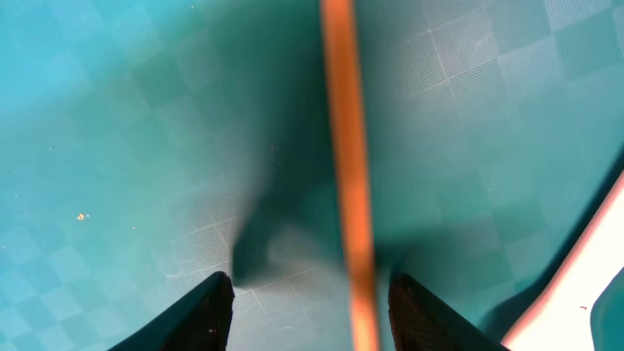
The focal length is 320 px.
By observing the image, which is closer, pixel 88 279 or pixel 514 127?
pixel 514 127

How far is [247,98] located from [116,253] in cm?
6.9

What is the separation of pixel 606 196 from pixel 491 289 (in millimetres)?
39

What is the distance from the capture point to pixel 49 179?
0.327ft

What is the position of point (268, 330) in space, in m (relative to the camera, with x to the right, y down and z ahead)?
(-0.014, 0.053, 0.107)

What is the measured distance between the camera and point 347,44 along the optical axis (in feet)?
0.26

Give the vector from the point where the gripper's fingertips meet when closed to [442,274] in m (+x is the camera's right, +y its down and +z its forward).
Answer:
(0.040, -0.005, 0.000)

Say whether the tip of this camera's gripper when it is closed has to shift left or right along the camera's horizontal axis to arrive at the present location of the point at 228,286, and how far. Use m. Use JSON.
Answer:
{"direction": "left", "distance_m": 0.024}

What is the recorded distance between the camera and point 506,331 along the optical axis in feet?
0.32

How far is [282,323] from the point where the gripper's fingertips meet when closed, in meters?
0.02

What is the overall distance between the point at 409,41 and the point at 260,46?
0.125 feet

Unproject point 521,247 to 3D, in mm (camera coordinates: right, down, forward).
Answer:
(61, 21, 90)

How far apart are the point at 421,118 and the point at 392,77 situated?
0.52 inches

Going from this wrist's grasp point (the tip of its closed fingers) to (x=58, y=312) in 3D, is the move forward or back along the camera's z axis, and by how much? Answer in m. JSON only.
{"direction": "forward", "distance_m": 0.019}

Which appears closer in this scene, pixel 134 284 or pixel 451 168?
pixel 451 168

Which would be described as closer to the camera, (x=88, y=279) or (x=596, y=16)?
(x=596, y=16)

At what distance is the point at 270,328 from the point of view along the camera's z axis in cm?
10.6

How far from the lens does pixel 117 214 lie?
10.1cm

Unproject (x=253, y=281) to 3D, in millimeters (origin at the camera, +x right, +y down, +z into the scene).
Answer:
(-18, 35, 102)

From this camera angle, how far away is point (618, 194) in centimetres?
8.1

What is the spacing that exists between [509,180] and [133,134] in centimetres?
10.7

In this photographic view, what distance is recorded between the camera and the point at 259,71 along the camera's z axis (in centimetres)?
8.4

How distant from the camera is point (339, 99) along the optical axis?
0.277 ft

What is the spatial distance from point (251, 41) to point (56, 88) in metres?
0.06

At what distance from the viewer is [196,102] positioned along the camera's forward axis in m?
0.09
